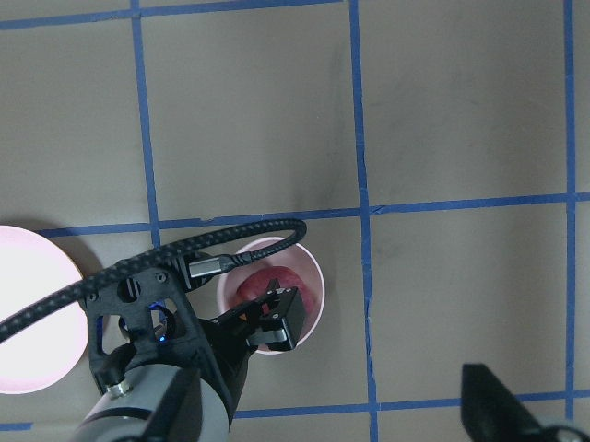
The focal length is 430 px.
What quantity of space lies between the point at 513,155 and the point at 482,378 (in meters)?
0.41

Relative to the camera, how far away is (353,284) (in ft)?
1.62

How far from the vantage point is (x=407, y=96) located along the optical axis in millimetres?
472

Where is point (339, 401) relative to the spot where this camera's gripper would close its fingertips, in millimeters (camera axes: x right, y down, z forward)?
(39, 156, 348)

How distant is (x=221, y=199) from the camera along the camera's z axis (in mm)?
486

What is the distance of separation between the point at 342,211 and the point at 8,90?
0.40 m

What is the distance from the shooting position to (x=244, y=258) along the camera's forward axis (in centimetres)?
36.8

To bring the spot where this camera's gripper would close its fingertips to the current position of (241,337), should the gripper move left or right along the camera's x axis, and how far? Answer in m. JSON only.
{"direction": "left", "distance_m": 0.052}

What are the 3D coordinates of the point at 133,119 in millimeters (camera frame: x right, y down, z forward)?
(-182, -116, 478)

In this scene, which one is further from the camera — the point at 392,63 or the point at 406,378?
the point at 406,378

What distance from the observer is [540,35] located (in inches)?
18.22

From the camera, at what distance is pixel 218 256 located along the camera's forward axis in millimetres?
314

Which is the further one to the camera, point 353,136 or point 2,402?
point 2,402

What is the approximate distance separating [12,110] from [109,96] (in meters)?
0.11

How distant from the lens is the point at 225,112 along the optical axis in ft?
1.56

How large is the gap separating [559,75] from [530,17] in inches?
2.80

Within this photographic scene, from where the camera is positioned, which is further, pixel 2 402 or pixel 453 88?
pixel 2 402

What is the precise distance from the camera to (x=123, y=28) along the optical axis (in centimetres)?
46.8

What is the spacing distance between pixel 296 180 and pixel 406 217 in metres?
0.13

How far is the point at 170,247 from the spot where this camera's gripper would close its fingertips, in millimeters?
158

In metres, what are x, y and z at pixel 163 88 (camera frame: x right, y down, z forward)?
(-0.147, -0.149, 0.475)

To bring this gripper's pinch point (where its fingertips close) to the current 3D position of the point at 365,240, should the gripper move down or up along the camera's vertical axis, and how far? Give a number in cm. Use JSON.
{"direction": "up", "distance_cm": 3.7}

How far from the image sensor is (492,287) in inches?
19.34

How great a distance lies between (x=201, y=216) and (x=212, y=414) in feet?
0.94

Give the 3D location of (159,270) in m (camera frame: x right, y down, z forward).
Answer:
(-0.085, 0.030, 0.267)
